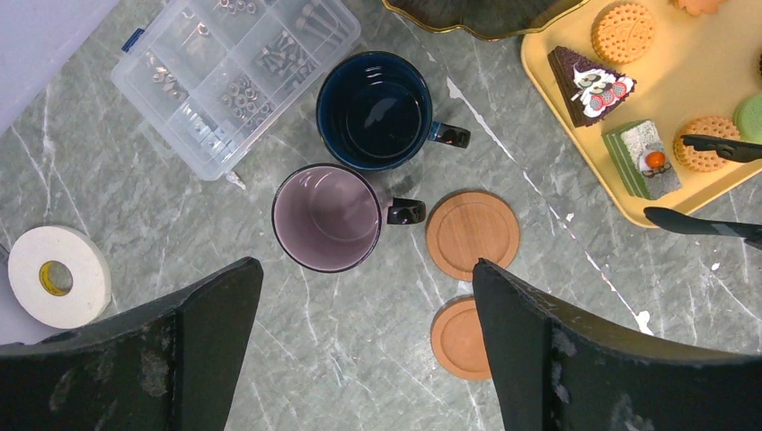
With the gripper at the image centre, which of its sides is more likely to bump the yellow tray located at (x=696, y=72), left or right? right
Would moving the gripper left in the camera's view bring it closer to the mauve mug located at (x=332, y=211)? yes
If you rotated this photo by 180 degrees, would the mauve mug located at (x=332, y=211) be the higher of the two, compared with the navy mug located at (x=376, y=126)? yes
